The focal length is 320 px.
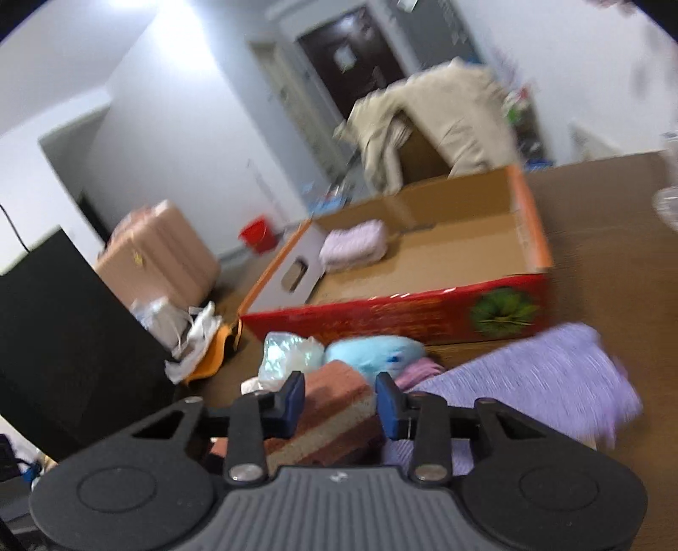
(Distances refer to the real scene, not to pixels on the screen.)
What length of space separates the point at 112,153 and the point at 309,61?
114.83 inches

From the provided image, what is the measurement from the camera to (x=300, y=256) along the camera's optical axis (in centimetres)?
46.5

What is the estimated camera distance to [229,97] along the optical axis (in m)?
2.139

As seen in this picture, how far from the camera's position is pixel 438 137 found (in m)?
0.851

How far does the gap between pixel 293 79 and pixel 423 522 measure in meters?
4.278

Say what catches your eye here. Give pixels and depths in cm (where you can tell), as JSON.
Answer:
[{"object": "red cardboard box", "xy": [382, 314], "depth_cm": 26.8}, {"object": "black bag", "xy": [55, 339]}, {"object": "light blue plush", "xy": [373, 352], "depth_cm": 23.7}, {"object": "sponge", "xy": [335, 390], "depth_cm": 15.2}, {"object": "purple cloth", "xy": [530, 382]}, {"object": "folded lilac towel", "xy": [354, 246], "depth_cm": 42.7}]

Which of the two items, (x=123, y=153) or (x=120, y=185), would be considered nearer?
(x=123, y=153)

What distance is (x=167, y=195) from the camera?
294.1cm

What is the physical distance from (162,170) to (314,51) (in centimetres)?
270.1

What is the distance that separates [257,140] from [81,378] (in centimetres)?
264.6

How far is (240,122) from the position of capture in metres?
2.297

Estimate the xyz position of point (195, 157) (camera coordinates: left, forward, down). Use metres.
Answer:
(1.426, 2.591, -1.454)

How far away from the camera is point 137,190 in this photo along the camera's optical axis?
9.678ft

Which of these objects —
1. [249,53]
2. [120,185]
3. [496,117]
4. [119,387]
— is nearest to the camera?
[119,387]

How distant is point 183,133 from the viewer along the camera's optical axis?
2414 millimetres

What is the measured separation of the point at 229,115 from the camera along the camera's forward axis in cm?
225.8

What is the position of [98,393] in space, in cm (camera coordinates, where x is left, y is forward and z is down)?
(30.9, 30.3, 11.1)
